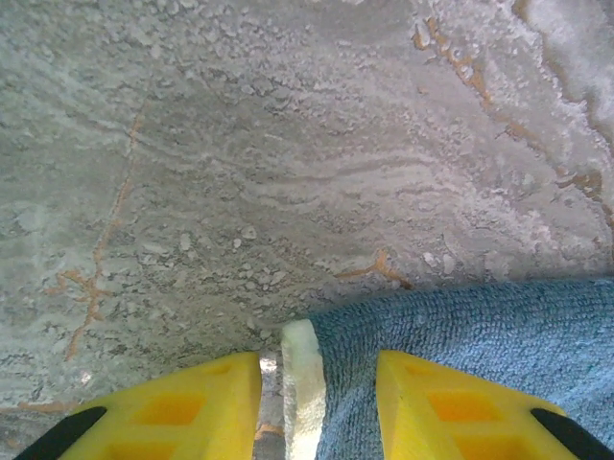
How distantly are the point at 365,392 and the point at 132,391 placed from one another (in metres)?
0.055

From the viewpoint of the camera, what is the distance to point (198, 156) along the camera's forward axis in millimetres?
77

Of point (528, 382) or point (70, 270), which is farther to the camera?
point (528, 382)

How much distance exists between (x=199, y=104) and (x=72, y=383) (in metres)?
0.067

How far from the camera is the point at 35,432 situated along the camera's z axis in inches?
3.30

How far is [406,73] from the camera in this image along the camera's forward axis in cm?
8.3

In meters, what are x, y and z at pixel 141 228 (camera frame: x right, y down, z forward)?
(-0.036, 0.000, 0.078)

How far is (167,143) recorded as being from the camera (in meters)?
0.075

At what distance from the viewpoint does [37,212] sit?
7.3 centimetres

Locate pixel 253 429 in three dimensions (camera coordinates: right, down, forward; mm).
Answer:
(-14, 47, 88)

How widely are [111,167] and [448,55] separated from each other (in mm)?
76

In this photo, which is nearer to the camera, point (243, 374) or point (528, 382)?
point (243, 374)

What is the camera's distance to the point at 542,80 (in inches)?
3.58

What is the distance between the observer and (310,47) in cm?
7.7

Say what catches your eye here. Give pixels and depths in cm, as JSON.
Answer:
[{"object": "towel", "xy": [480, 326], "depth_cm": 9.5}]

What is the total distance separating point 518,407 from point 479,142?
5.9 centimetres

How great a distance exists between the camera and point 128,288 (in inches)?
3.18

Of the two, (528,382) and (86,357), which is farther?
(528,382)
